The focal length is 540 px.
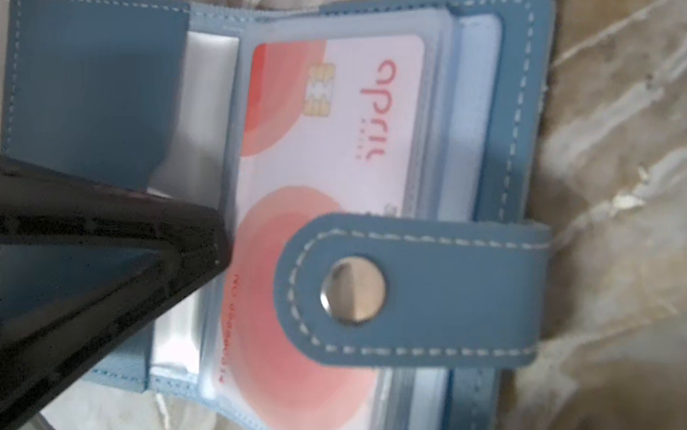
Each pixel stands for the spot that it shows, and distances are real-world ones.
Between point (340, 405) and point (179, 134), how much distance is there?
0.080m

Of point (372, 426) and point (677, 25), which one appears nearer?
point (677, 25)

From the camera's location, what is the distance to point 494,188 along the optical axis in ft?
0.326

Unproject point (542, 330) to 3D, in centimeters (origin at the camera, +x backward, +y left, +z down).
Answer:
(-9.9, -3.7, 2.0)

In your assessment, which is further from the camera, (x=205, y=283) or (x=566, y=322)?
(x=205, y=283)

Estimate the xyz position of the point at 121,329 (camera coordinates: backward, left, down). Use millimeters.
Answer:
(-131, 54, 26)

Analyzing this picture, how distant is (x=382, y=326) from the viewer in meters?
0.080

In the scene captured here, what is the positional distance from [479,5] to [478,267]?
0.050 m

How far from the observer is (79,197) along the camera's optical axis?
0.118 m

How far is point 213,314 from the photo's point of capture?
14.3cm

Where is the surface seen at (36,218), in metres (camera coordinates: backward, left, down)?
(-0.112, 0.063, 0.001)

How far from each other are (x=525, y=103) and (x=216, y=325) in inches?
3.65

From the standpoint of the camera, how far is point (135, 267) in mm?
136

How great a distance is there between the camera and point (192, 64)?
0.146 m

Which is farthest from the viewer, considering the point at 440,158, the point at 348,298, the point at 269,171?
the point at 269,171

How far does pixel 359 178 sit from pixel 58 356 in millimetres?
78

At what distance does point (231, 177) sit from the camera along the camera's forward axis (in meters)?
0.140

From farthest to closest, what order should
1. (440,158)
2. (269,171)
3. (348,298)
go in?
1. (269,171)
2. (440,158)
3. (348,298)

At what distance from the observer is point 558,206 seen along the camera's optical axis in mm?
98

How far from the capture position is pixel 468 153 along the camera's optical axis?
0.334 ft

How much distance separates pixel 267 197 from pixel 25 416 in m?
0.070

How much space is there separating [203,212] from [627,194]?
0.094m

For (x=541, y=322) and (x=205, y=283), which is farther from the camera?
(x=205, y=283)
